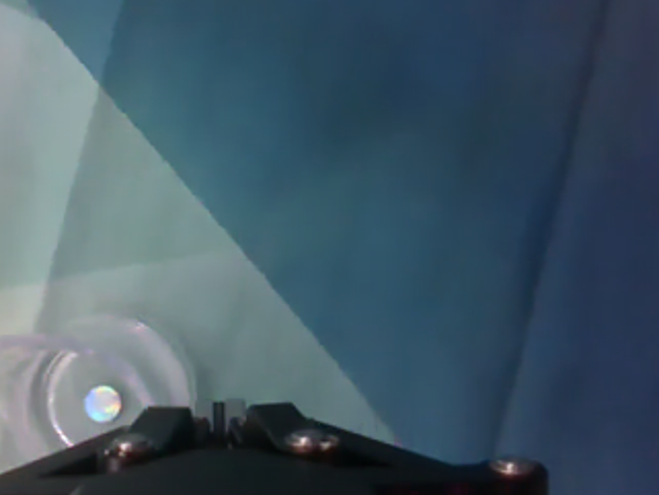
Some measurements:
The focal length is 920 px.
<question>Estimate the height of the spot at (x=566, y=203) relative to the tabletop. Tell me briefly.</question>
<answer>It's 0.0 centimeters up.</answer>
